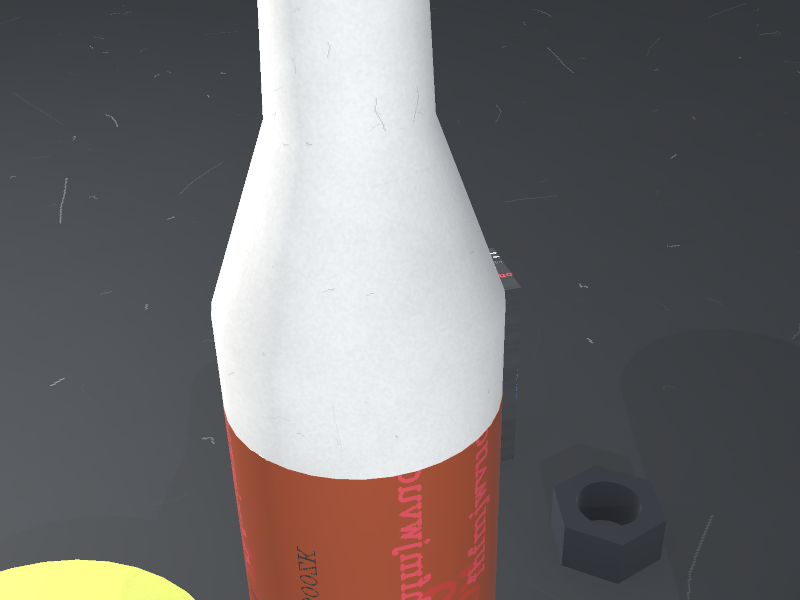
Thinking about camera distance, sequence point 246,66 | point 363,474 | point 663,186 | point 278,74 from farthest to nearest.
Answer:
point 246,66
point 663,186
point 363,474
point 278,74

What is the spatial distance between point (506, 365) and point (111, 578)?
0.143 m

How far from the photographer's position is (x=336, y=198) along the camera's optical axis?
0.601ft

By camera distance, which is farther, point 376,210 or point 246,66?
point 246,66

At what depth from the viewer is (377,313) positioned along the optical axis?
0.616 feet

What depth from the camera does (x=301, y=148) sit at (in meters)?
0.183

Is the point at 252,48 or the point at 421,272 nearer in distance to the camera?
the point at 421,272

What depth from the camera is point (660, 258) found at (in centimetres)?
50.2

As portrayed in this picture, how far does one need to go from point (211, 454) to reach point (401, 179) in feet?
0.746

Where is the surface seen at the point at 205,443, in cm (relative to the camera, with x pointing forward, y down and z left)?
(39.2, 5.3, 7.2)

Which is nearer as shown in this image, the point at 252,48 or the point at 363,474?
the point at 363,474

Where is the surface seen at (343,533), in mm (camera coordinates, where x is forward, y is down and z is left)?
(210, 47, 11)

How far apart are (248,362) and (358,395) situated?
0.073ft

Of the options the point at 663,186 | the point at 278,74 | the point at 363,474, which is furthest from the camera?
the point at 663,186

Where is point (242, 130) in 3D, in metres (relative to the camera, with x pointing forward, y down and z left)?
(0.646, -0.104, 0.097)

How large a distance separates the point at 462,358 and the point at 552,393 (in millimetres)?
224

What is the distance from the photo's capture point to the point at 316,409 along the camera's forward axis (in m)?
0.195

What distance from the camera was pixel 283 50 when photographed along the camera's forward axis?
17.6cm

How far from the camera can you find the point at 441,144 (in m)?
0.193

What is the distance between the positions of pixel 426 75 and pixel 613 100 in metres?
0.515

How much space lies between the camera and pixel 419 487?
0.206 m

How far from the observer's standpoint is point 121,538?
35.1cm

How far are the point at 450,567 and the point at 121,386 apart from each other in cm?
23.6
